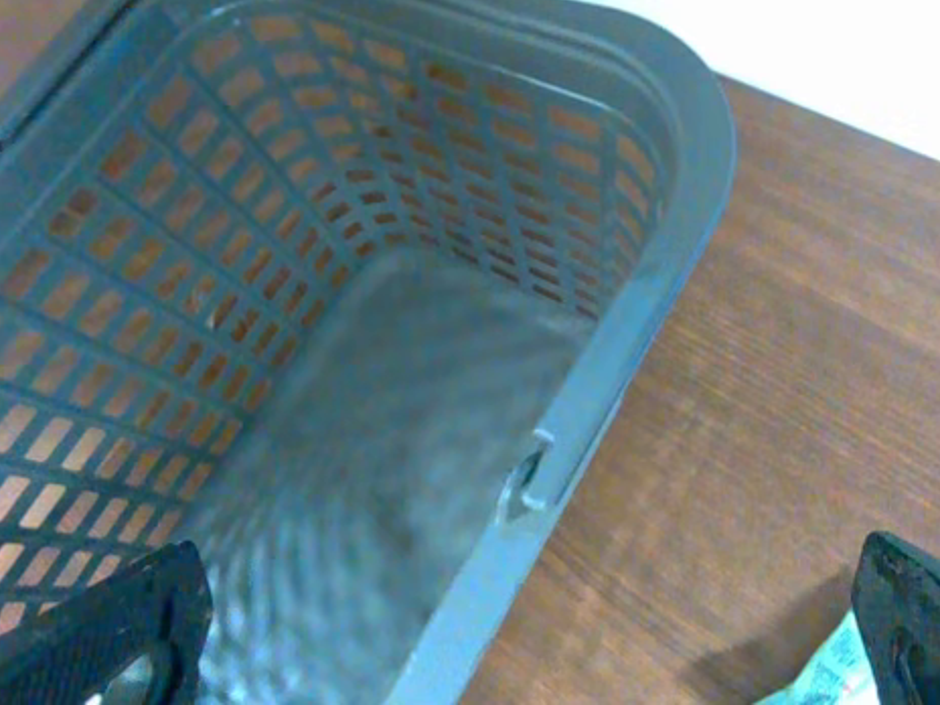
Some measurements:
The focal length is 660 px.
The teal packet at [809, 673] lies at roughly 39.6 centimeters from the camera.
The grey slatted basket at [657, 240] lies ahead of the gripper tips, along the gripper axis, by 13.6 centimeters.
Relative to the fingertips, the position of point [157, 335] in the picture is higher.
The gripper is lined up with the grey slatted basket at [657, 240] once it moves 3.9 centimeters right and 0.8 centimeters up.
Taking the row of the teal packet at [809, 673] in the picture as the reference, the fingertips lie above it.
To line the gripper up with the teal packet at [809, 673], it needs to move 16.5 centimeters right.
